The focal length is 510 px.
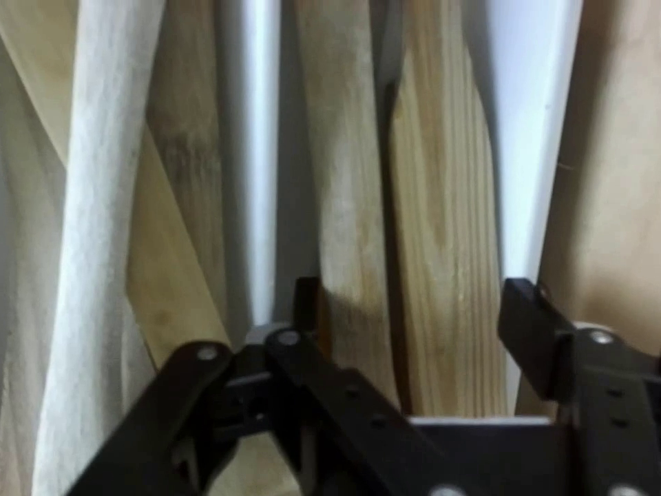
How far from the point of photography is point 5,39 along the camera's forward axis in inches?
4.37

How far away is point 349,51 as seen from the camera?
6.07 inches

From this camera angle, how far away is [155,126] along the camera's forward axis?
0.136m

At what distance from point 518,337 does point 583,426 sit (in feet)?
0.226

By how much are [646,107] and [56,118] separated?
0.578 feet

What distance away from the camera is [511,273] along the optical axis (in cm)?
17.7

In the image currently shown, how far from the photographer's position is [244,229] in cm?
14.4

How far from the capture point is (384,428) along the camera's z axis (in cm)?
8.5

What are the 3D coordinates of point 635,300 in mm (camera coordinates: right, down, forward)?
(105, 18, 177)

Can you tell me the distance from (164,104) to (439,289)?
0.344 feet

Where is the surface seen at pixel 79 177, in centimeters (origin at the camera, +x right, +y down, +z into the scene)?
(-5.7, -1.6, 11.2)

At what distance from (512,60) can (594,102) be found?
3.8 centimetres

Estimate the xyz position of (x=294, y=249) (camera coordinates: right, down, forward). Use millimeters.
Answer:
(-13, 1, 176)

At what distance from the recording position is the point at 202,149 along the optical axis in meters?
0.141

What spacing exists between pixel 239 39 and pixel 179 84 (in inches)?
0.80

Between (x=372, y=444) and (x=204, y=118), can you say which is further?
(x=204, y=118)

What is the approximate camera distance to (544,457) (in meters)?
0.087

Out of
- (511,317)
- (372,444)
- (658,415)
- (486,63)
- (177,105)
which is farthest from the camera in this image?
(486,63)

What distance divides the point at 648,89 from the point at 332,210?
0.110 meters

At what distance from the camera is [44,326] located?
12.9 cm

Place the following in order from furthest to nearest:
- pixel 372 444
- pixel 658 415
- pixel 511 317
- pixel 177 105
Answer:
pixel 511 317 → pixel 177 105 → pixel 658 415 → pixel 372 444

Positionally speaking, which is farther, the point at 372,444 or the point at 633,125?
the point at 633,125

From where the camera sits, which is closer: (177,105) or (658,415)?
(658,415)
